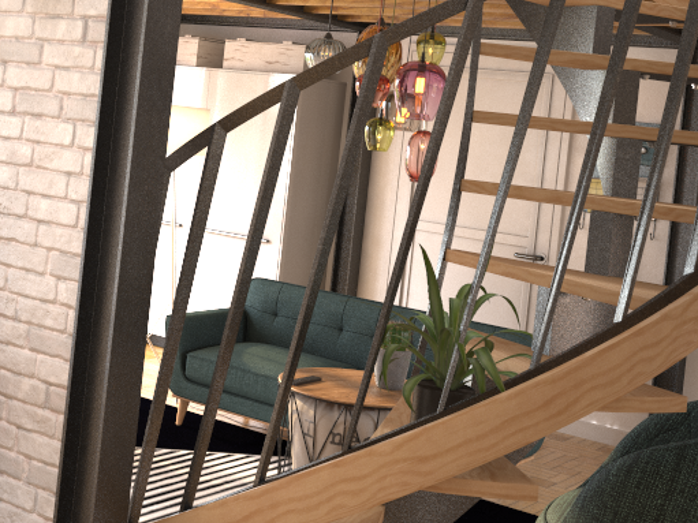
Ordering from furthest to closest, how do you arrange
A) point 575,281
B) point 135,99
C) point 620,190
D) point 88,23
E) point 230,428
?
point 230,428 → point 620,190 → point 575,281 → point 88,23 → point 135,99

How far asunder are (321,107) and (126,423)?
519 centimetres

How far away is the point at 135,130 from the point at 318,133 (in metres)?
5.18

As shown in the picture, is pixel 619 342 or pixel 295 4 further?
pixel 295 4

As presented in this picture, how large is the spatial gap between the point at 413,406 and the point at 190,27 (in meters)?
6.36

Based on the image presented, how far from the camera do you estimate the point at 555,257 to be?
7534mm

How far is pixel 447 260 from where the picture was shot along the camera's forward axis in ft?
13.0

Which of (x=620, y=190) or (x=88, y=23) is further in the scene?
(x=620, y=190)

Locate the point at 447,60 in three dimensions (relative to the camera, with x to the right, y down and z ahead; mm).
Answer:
(643, -1308, 7866)

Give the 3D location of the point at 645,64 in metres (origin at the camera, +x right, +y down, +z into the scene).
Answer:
(0.98, -0.65, 4.04)

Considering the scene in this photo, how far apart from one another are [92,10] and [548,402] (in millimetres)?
1546

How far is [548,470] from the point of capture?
6675mm

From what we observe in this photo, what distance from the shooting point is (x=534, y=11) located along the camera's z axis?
442cm

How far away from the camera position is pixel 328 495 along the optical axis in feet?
9.91

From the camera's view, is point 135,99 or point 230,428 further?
point 230,428

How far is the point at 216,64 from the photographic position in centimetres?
844

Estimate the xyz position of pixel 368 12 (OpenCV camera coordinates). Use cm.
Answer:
(12, -148, 715)

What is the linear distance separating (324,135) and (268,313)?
1.72m

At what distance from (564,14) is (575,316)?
129 centimetres

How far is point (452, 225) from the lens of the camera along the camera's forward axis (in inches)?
156

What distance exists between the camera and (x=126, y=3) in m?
3.05

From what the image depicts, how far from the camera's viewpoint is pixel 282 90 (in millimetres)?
3063

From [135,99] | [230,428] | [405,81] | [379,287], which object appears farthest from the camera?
[379,287]
